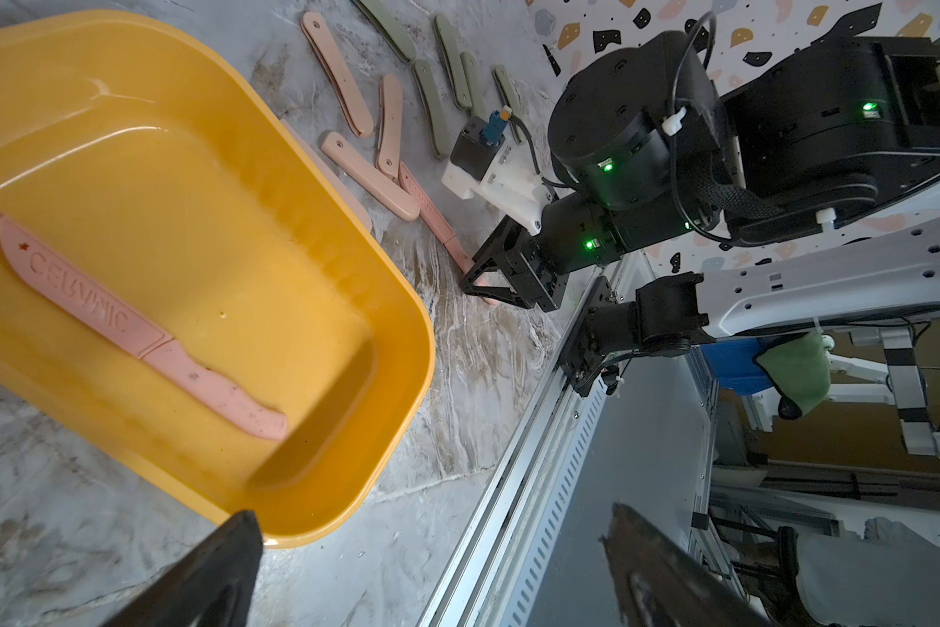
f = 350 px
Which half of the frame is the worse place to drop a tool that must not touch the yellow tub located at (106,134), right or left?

left

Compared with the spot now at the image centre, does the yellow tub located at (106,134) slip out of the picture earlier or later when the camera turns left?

later

